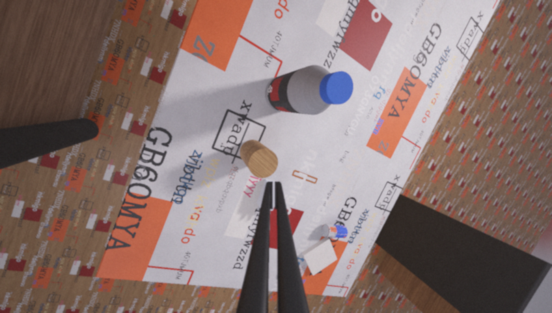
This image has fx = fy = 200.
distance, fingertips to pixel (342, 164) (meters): 0.29
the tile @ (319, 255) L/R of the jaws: right
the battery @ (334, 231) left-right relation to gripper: right
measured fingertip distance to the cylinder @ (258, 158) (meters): 0.12
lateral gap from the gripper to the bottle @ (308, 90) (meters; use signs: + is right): 0.04
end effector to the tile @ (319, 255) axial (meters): 0.08
